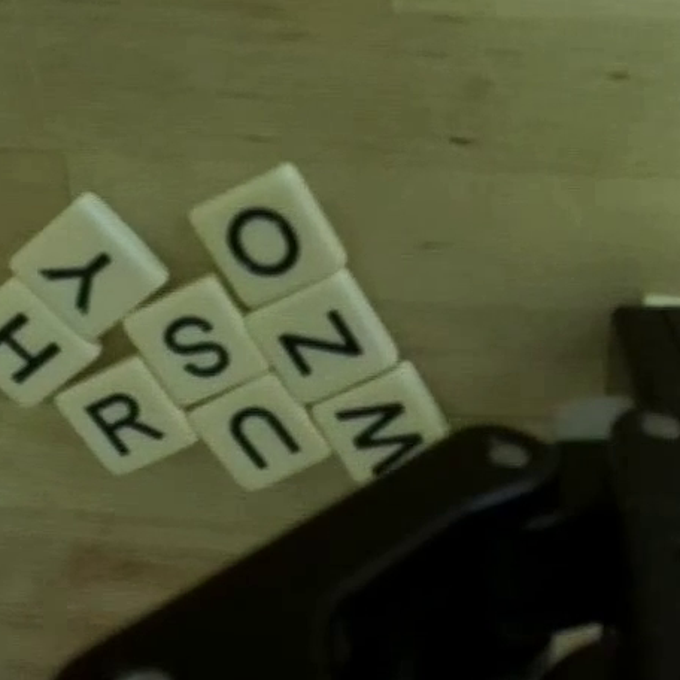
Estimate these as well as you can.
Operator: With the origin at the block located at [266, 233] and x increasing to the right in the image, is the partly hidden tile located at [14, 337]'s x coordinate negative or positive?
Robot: Negative
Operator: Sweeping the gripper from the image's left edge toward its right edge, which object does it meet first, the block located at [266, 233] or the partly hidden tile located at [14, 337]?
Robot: The partly hidden tile
